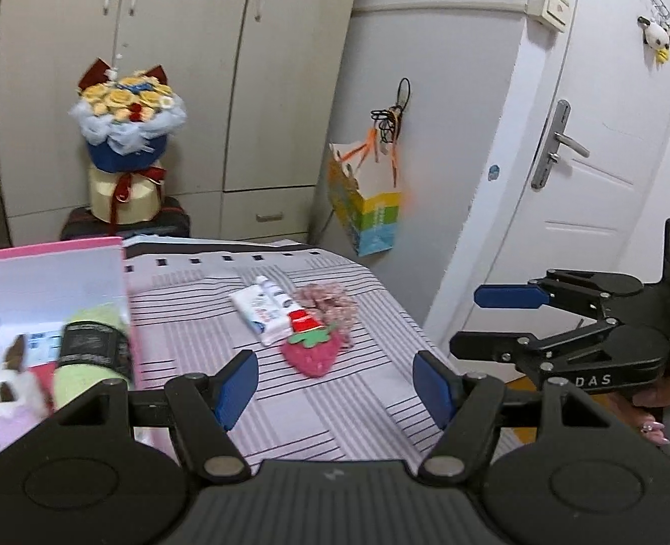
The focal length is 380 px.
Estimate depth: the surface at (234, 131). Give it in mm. 1060mm
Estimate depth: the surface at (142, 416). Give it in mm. 89mm
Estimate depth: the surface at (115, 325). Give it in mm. 295mm
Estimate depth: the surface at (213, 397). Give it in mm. 105mm
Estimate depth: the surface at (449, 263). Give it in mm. 836mm
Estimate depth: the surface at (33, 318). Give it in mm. 341mm
